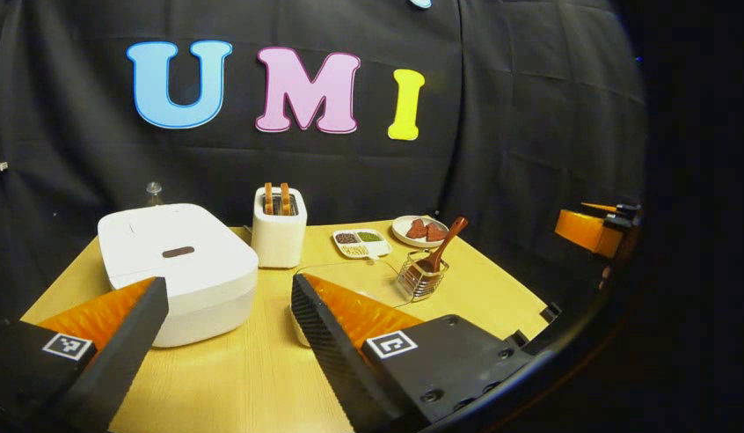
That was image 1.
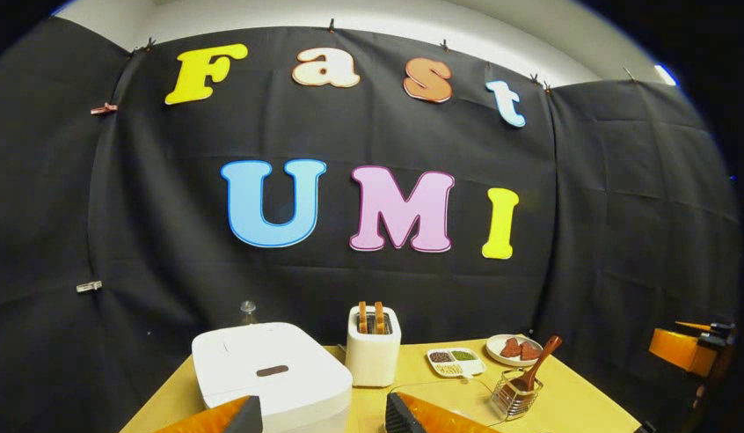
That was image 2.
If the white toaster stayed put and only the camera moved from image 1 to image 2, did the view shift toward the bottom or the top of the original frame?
the top
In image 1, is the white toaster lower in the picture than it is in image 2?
no
